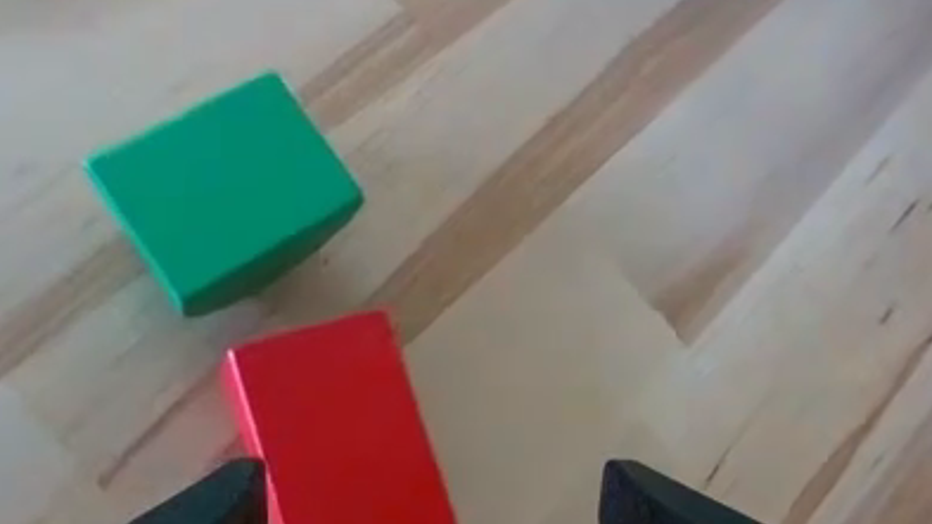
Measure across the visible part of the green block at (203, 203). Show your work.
Actual size ≈ 3.8 cm
Edges: (139, 247), (314, 130)
Size in pixels = √((314 - 139)² + (247 - 130)²) = 211 px
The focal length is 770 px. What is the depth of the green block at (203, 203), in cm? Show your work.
Distance from the camera = focal length × actual size / size in pixels = 770 × 3.8 / 211 = 13.9 cm
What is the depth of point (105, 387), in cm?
13.9
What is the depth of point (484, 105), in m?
0.175
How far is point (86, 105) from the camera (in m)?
0.150
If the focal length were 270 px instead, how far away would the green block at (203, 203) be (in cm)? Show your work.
Distance from the camera = focal length × actual size / size in pixels = 270 × 3.8 / 211 = 4.9 cm
